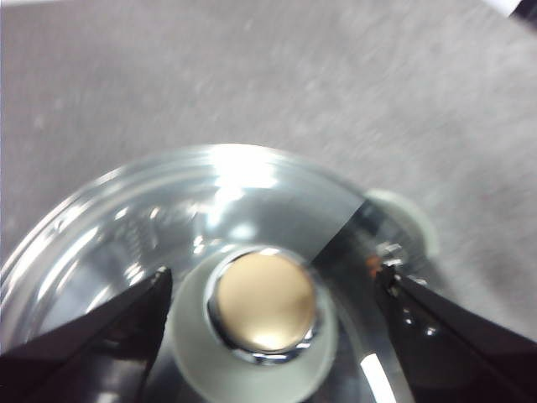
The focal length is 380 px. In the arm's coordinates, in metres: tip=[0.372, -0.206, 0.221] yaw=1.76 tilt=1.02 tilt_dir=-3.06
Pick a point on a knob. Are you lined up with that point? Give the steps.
Knob: pixel (262, 314)
Going straight down, the gripper lands at: (267, 296)
Offset right in the picture ≈ -0.002 m
Offset up in the picture ≈ -0.007 m
Picture right, in the arm's axes = (cos(yaw), sin(yaw)) = (cos(1.76), sin(1.76)) = (-0.188, 0.982)
Picture up, in the arm's axes = (-sin(yaw), cos(yaw)) = (-0.982, -0.188)
Move = offset right × picture right + offset up × picture up = -0.002 × (-0.188, 0.982) + (-0.007) × (-0.982, -0.188) = (0.007, -0.001) m
Target = tip + move = (0.372, -0.206) + (0.007, -0.001) = (0.379, -0.207) m
Length of the move = √(0.007² + (-0.001)²) = 0.007 m
Lined up (within 0.02 m)? 0.007 < 0.02, so yes
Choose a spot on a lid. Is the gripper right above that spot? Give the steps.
Lid: pixel (169, 218)
Going straight down, the gripper lands at: (267, 296)
Offset right in the picture ≈ -0.053 m
Offset up in the picture ≈ 0.076 m
Picture right, in the arm's axes = (cos(yaw), sin(yaw)) = (cos(1.76), sin(1.76)) = (-0.188, 0.982)
Picture up, in the arm's axes = (-sin(yaw), cos(yaw)) = (-0.982, -0.188)
Move = offset right × picture right + offset up × picture up = -0.053 × (-0.188, 0.982) + 0.076 × (-0.982, -0.188) = (-0.065, -0.066) m
Target = tip + move = (0.372, -0.206) + (-0.065, -0.066) = (0.307, -0.272) m
Length of the move = √((-0.065)² + (-0.066)²) = 0.093 m
Lined up (within 0.02 m)? 0.093 ≥ 0.02, so no
